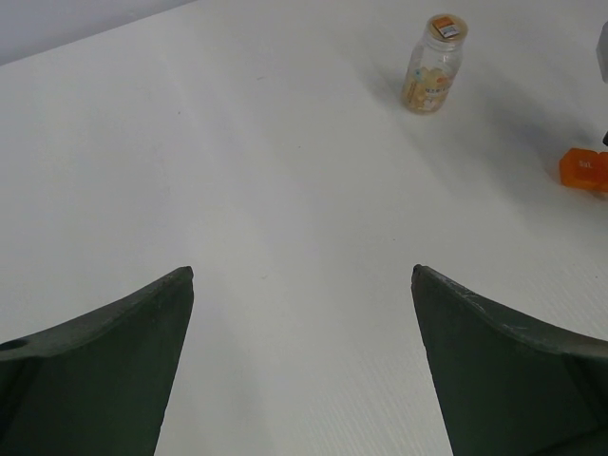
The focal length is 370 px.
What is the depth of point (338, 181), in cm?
39.4
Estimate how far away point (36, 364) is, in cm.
6.8
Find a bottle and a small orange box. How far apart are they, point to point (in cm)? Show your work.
Bottle: at (435, 61), depth ~ 36.9 cm
Small orange box: at (583, 168), depth ~ 37.3 cm
Offset in the image plane ~ 18.6 cm
Depth offset = 37.3 - 36.9 = 0.4 cm
Straight-line distance = sqrt(offset in the image plane**2 + depth offset**2) = sqrt(18.6**2 + 0.4**2) = 18.6 cm
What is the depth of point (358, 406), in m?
0.31
